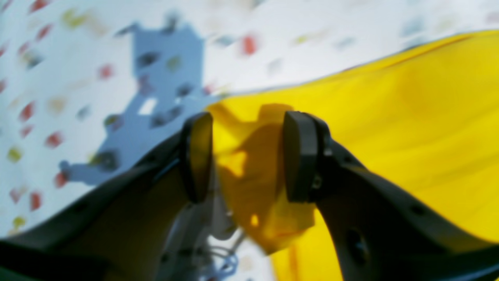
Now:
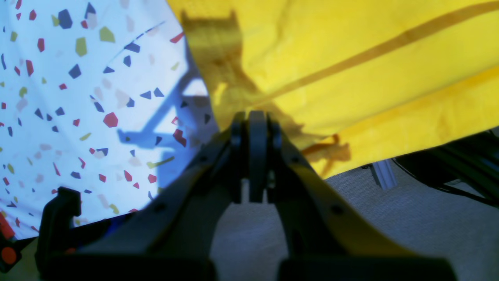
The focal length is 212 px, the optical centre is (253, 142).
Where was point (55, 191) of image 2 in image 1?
out of view
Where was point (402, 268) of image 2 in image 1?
on the gripper
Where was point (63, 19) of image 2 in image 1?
[108, 159]
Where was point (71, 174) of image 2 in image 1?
out of view
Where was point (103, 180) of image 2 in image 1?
out of view
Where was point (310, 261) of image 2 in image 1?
on the gripper
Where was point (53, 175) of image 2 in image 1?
out of view
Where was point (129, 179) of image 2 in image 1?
out of view
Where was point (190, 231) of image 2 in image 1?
on the gripper
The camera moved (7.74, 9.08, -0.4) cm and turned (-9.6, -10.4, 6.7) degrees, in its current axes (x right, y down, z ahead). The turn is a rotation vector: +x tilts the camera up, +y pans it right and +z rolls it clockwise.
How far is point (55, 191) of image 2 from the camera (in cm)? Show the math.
In image 1: out of view, so can't triangulate
Depth ≈ 21.8 cm
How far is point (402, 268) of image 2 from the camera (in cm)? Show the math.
In image 1: it moves with the camera, so can't triangulate
Depth ≈ 3.6 cm
